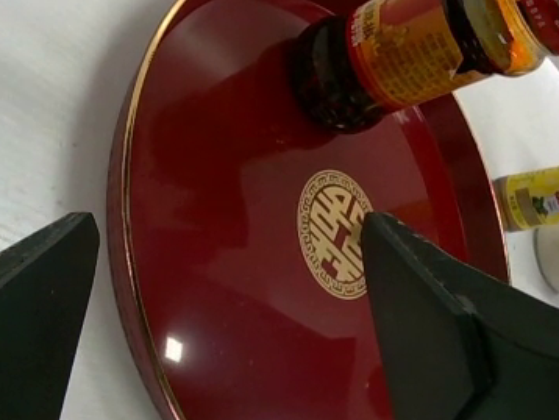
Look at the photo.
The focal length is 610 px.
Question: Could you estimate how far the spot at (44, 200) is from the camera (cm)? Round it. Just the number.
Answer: 22

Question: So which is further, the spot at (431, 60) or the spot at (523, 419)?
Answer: spot at (431, 60)

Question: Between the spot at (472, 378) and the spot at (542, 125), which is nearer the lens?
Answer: spot at (472, 378)

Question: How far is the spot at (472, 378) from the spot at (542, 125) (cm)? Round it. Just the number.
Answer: 60

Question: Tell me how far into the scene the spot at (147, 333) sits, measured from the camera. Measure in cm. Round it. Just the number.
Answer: 21

